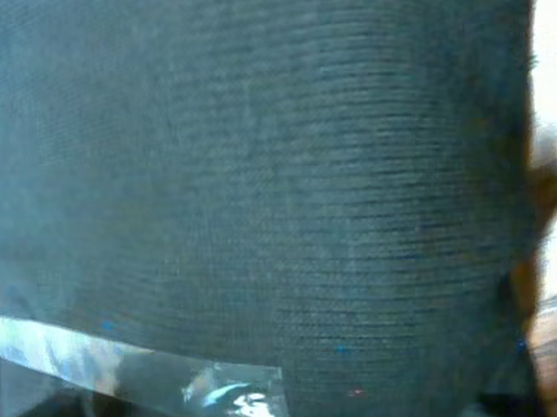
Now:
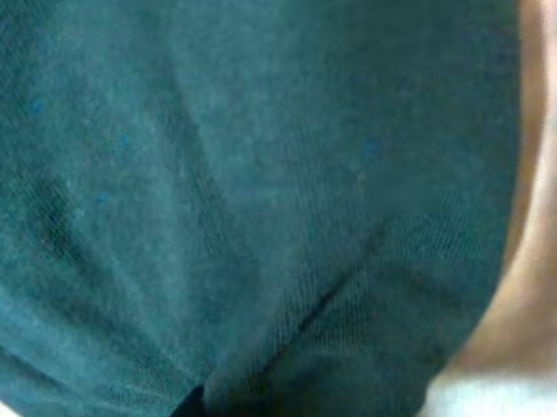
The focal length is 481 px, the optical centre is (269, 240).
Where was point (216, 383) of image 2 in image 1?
moved
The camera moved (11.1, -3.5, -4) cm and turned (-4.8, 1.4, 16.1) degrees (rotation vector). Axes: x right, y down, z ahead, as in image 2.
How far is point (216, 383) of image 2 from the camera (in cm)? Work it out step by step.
Match in image 1: it moved, so can't triangulate
Estimated depth ≈ 9.2 cm
